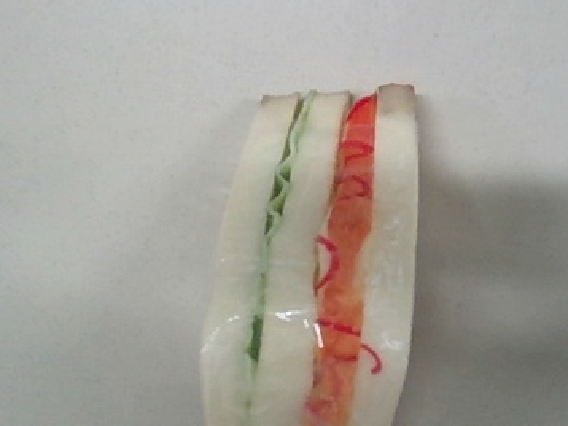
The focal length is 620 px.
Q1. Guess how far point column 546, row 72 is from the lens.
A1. 19cm

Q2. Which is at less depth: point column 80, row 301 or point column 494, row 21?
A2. point column 494, row 21

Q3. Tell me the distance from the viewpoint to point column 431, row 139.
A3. 20cm

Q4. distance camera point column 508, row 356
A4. 21cm

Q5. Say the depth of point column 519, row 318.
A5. 20cm

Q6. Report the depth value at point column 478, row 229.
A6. 20cm

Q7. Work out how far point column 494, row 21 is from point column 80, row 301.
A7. 17cm

